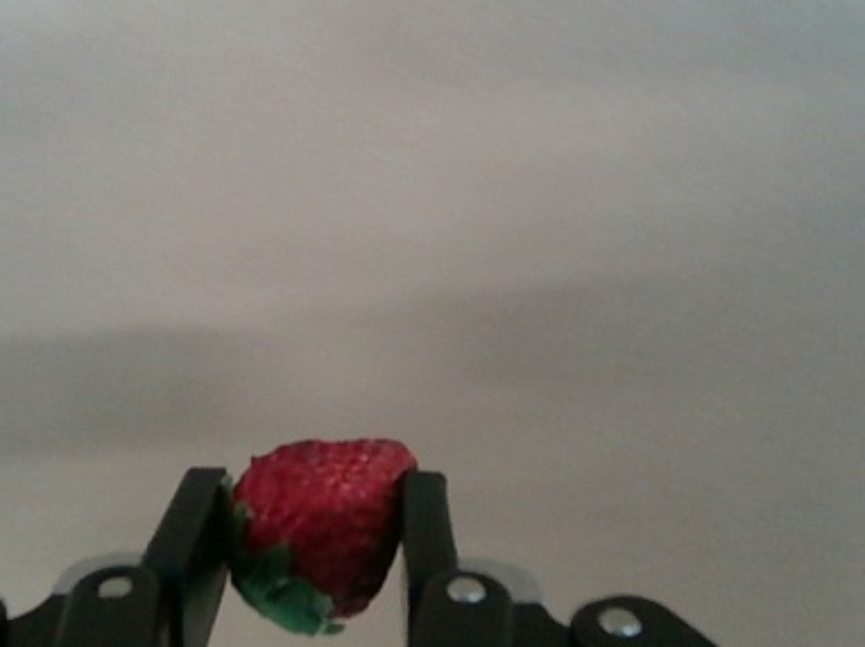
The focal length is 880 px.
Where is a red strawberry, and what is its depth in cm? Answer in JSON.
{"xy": [318, 505], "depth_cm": 14.0}
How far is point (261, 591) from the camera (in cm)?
13.9
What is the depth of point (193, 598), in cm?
13.2
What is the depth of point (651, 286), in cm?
24.3
